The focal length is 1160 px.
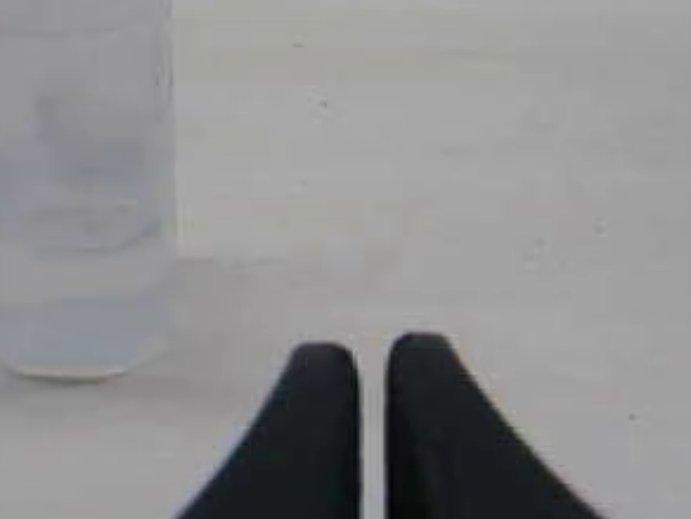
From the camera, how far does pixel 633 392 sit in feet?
1.321

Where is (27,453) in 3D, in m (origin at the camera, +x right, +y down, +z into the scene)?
(-0.099, 0.060, 0.369)

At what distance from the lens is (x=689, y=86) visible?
566 millimetres

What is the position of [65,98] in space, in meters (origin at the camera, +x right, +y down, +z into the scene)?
(-0.078, -0.045, 0.321)

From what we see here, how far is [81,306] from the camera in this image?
379 millimetres

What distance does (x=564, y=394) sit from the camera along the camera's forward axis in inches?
15.75

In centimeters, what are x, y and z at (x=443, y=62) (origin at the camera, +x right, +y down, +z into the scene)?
(4.9, -9.8, 57.4)

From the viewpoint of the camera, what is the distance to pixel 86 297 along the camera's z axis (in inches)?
14.81

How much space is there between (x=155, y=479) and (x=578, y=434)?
0.445 feet

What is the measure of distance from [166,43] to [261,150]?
163mm

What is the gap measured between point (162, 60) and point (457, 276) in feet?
0.513

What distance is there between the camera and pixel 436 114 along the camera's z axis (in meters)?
0.534

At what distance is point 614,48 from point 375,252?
21.5 centimetres

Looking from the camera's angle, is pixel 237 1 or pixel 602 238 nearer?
pixel 602 238

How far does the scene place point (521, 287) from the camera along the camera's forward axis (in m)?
0.442

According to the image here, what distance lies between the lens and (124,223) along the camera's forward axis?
0.360 metres

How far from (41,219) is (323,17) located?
0.958 feet

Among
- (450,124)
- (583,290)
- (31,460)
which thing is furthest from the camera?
(450,124)

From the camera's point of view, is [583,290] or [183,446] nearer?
[183,446]

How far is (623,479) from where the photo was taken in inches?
14.71

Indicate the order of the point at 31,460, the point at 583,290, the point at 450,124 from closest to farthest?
the point at 31,460, the point at 583,290, the point at 450,124

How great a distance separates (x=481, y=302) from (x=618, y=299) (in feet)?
0.169

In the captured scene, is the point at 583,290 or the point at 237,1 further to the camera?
the point at 237,1
